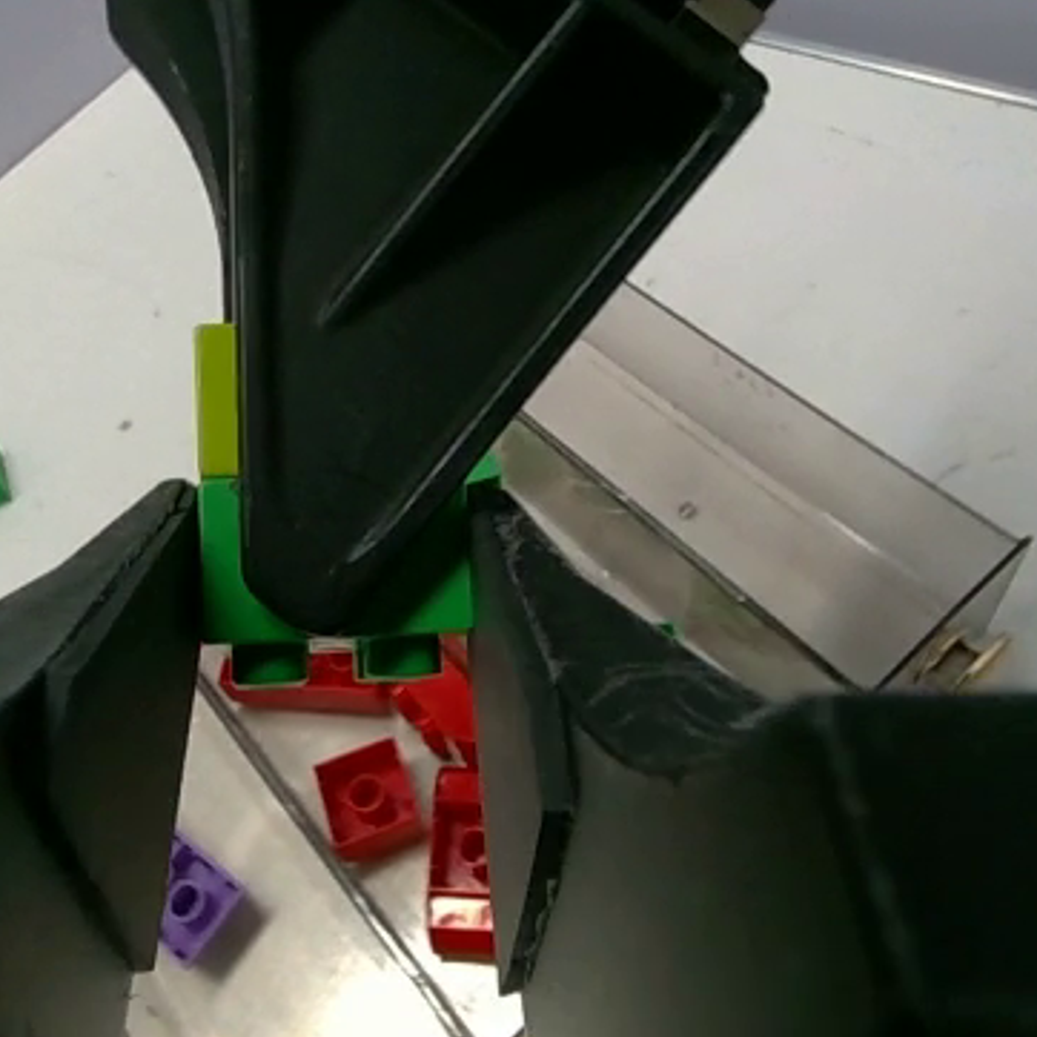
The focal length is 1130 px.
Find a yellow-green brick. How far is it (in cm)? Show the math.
Location: (216, 345)
Edges: (214, 324), (219, 476)
Apparent size = sqrt((219 - 214)**2 + (476 - 324)**2) = 152 px
True size ~ 1.9 cm
Distance = focal length * true size / apparent size = 1130 * 1.9 / 152 = 14.1 cm
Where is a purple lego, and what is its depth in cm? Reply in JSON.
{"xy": [199, 903], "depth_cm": 38.5}
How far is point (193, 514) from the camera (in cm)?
13.8
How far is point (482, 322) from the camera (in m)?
0.131
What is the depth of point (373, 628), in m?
0.132
